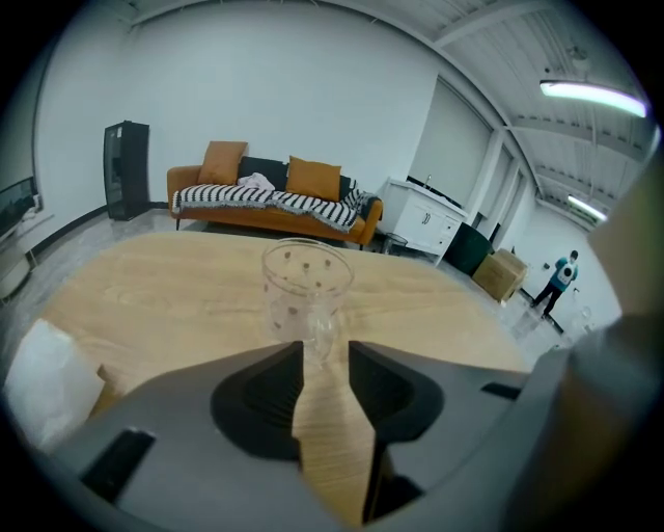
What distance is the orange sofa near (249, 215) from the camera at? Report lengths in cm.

Around 102.6 cm

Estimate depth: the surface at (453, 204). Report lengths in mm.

Around 2212 mm

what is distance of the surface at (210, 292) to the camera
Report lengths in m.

Around 0.181 m

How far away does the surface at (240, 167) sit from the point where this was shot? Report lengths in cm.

Around 124.4 cm

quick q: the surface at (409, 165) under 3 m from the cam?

Yes

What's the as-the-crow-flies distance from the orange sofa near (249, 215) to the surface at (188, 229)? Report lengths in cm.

Around 70.6 cm

